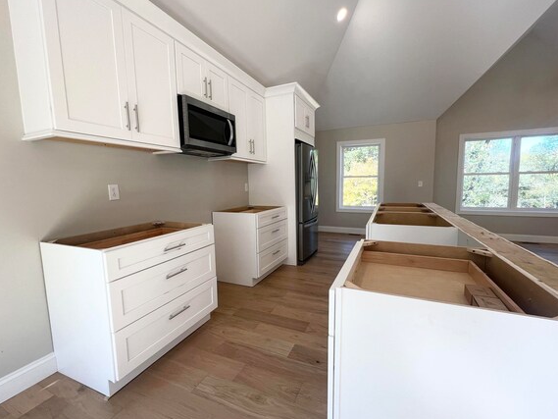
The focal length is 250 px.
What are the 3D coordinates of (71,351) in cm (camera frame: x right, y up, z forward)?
(-119, -82, 145)

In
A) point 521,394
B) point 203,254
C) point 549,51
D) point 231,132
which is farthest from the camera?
point 549,51

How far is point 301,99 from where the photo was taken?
3.34 meters

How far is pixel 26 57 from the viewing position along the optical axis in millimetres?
1265

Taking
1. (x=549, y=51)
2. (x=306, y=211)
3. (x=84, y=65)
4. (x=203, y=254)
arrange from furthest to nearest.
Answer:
(x=549, y=51) > (x=306, y=211) > (x=203, y=254) > (x=84, y=65)

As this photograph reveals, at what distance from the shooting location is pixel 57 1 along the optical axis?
3.93 ft

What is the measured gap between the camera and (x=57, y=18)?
3.95 ft

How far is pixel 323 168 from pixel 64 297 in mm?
5012

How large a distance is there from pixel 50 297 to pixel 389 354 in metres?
1.81

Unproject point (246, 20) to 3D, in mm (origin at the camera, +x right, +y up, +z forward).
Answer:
(-290, 1705, 2279)

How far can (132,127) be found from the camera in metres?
1.57

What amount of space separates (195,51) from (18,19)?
1048 millimetres

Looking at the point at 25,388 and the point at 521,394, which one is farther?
the point at 25,388

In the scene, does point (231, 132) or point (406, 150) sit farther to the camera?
point (406, 150)

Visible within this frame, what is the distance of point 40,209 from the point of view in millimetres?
1430

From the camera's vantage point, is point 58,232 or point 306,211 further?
point 306,211

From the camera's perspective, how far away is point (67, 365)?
4.85ft

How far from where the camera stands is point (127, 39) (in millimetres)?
1518

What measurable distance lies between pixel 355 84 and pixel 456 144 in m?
2.28

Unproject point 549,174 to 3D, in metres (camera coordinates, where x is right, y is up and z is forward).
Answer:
(4.60, 0.60, 4.30)

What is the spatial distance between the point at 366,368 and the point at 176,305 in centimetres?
132

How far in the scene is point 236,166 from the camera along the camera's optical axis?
3.21 meters

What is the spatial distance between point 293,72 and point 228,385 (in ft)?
11.2
